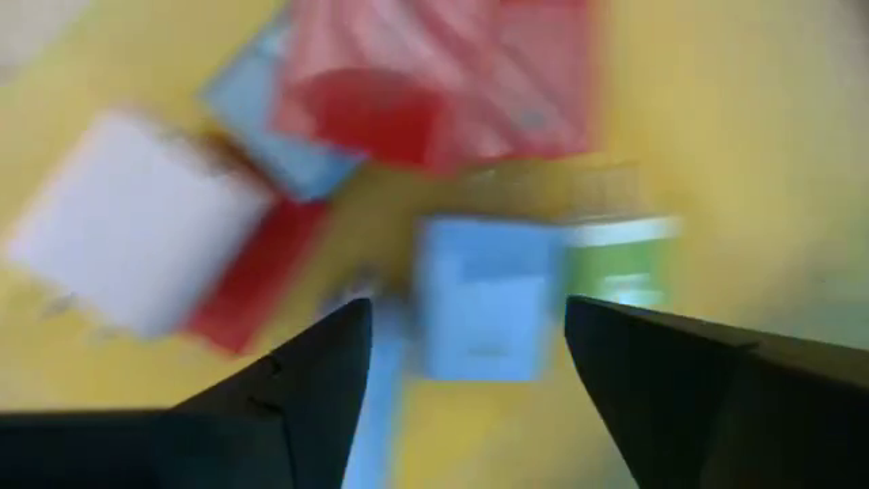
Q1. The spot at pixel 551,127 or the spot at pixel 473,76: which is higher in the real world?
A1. The spot at pixel 473,76

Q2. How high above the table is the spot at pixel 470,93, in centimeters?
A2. 5.6 centimetres

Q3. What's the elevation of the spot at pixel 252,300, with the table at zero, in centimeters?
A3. 2.7 centimetres

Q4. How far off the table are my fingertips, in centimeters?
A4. 6.0 centimetres

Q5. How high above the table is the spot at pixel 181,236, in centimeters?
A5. 5.4 centimetres

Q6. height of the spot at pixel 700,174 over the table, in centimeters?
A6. 0.0 centimetres

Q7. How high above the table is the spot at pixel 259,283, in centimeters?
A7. 2.6 centimetres

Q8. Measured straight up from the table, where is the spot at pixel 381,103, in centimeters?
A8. 5.6 centimetres

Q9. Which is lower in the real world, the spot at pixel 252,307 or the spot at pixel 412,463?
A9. The spot at pixel 412,463

